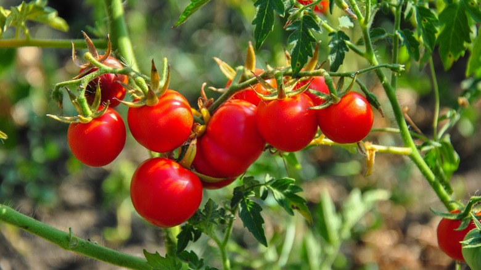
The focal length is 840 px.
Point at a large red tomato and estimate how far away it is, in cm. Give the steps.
Location: (229, 141)
Edges: (208, 185), (249, 102)
Size in pixels = sqrt((249 - 208)**2 + (185 - 102)**2) = 93 px
Real size ~ 5.0 cm
Distance = focal length * real size / size in pixels = 840 * 5.0 / 93 = 45.2 cm
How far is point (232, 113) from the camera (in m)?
0.456
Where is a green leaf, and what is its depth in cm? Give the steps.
Location: (301, 41)
Edges: (295, 76), (306, 15)
Size in pixels = sqrt((306 - 295)**2 + (76 - 15)**2) = 62 px
Real size ~ 3.2 cm
Distance = focal length * real size / size in pixels = 840 * 3.2 / 62 = 43.4 cm
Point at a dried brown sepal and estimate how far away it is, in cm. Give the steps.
Location: (189, 154)
Edges: (184, 167), (195, 135)
Size in pixels = sqrt((195 - 184)**2 + (167 - 135)**2) = 34 px
Real size ~ 1.8 cm
Distance = focal length * real size / size in pixels = 840 * 1.8 / 34 = 44.5 cm
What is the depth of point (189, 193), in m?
0.446
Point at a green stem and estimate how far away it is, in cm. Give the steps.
Location: (403, 126)
Edges: (351, 0), (448, 209)
Size in pixels = sqrt((448 - 351)**2 + (209 - 0)**2) = 230 px
Real size ~ 13.2 cm
Distance = focal length * real size / size in pixels = 840 * 13.2 / 230 = 48.2 cm
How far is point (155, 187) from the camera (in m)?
0.443
